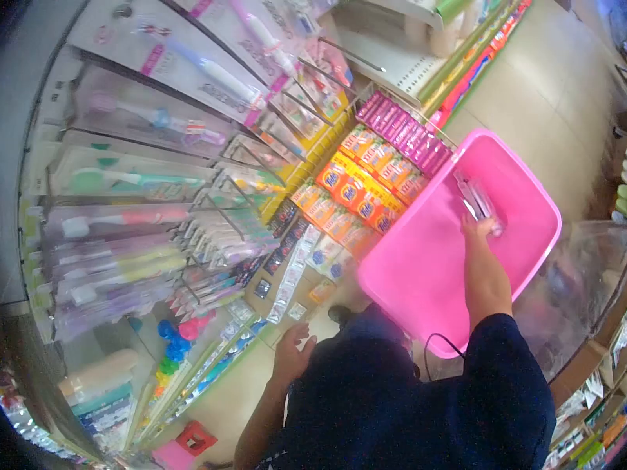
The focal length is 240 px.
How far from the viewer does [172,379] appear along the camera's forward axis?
0.741 meters

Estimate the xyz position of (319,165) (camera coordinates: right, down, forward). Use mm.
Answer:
(18, -228, 778)

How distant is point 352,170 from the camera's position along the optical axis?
690 millimetres

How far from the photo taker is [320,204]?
763 mm

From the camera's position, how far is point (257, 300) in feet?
2.905

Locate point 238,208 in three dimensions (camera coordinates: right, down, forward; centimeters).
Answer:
(-17.2, -6.0, 53.6)

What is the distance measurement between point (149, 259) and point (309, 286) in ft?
2.084

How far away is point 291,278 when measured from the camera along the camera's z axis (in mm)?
843

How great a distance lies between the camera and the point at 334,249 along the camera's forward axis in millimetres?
771

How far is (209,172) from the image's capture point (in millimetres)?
301

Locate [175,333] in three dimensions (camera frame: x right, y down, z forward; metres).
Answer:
(-0.396, 0.286, 0.575)

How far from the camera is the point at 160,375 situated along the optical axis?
708 millimetres

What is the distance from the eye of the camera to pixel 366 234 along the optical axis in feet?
2.416
